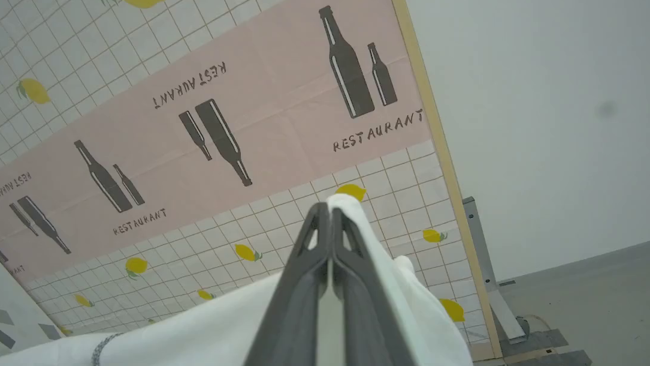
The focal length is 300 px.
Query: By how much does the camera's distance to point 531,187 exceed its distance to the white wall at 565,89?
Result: 96 millimeters.
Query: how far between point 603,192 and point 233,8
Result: Somewhere around 909 millimeters.
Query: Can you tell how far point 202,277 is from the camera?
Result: Maybe 739 millimeters.
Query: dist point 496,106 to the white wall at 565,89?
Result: 139 millimeters
